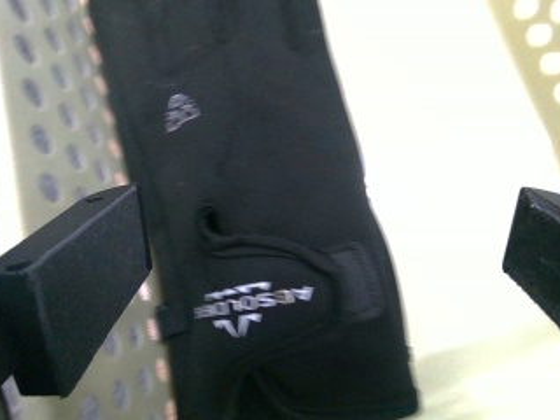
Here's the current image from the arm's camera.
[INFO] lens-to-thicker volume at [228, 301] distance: Not in view.
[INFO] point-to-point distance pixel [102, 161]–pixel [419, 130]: 137 mm.
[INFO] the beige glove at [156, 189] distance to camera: Beige glove not visible.
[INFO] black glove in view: Y.
